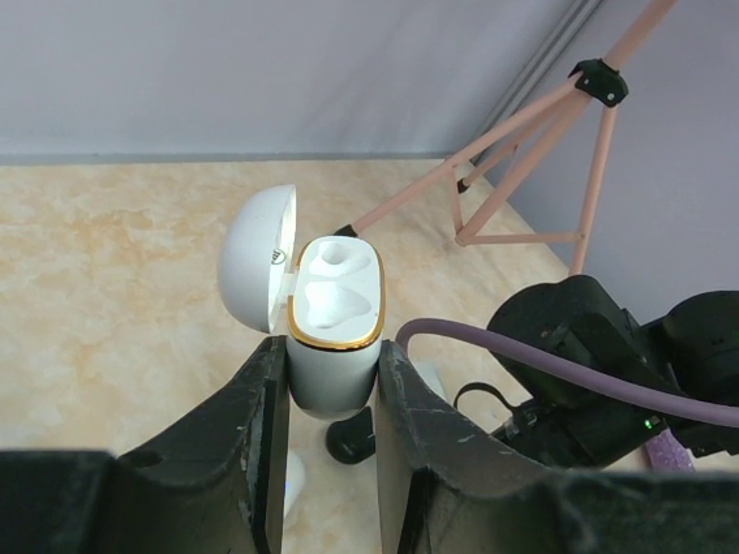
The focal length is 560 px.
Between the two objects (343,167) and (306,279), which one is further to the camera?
(343,167)

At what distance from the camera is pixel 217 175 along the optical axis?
635 mm

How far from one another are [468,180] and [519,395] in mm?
366

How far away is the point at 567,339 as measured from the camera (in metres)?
0.313

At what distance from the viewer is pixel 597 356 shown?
314 mm

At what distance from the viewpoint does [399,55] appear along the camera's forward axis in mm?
759

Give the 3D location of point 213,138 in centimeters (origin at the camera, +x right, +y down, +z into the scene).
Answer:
(-19.0, -16.7, 66.8)

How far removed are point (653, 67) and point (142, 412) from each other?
823 millimetres

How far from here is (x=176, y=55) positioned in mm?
556

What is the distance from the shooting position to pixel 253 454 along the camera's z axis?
0.081 m

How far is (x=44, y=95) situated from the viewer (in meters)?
0.499

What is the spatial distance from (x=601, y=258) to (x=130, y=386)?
766 millimetres

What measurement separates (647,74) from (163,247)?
28.62 inches

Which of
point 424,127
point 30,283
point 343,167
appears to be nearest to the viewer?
point 30,283

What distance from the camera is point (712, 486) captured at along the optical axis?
0.112 feet

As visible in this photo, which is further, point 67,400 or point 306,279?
point 67,400

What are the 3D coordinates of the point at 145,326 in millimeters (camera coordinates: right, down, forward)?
(-187, 41, 454)

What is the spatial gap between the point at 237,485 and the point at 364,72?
0.737 m

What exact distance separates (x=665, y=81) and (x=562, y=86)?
336 mm

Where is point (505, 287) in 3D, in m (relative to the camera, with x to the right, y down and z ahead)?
(0.182, 0.014, 0.780)

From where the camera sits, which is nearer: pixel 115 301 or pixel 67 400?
pixel 67 400

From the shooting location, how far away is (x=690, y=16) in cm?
79.6

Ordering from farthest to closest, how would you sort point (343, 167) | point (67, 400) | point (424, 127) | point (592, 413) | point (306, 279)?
1. point (424, 127)
2. point (343, 167)
3. point (67, 400)
4. point (592, 413)
5. point (306, 279)
